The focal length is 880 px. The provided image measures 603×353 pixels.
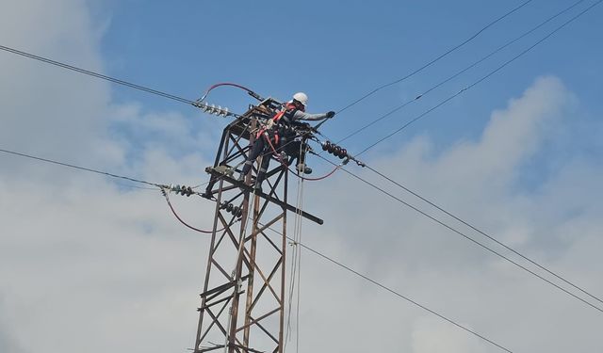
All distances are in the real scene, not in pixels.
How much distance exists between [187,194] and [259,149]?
232cm

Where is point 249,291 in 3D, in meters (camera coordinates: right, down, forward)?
(-1.23, 2.70, 20.62)

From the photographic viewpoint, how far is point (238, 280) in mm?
20031

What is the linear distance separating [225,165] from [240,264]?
3.04 meters

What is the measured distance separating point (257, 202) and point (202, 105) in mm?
2758

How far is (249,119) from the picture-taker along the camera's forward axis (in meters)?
22.5

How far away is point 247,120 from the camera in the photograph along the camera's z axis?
2267 centimetres

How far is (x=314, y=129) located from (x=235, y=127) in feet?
7.00

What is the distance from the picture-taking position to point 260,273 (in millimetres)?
20875

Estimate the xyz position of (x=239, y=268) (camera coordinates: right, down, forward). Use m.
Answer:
(-1.44, 2.15, 20.42)

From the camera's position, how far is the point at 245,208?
21188 mm

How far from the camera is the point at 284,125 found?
2189cm

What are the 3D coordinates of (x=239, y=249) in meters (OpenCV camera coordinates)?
(-1.44, 1.72, 20.52)

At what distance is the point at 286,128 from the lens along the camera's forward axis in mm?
21891

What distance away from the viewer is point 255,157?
21.9m

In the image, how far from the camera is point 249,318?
66.7 feet

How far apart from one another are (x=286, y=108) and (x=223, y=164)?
2172mm
